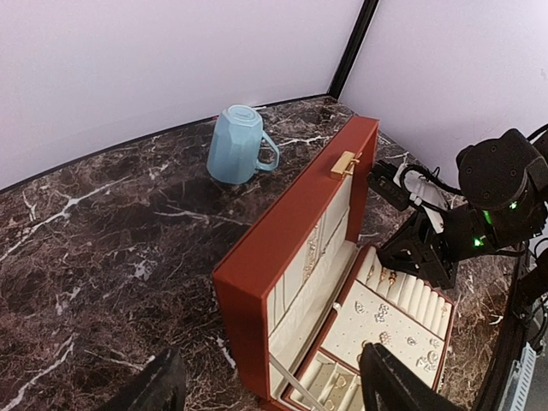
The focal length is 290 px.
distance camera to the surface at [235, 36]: 51 cm
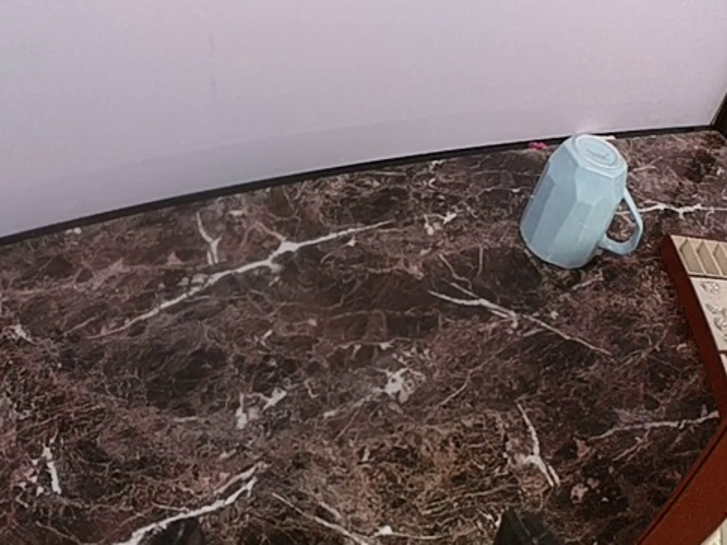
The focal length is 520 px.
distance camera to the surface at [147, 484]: 31 cm
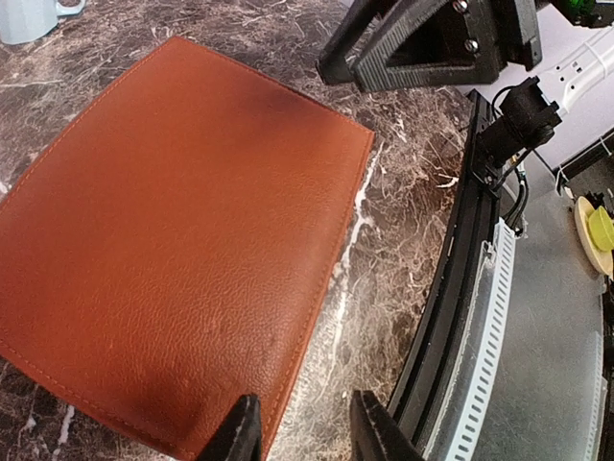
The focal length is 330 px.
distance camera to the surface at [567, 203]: 58 cm
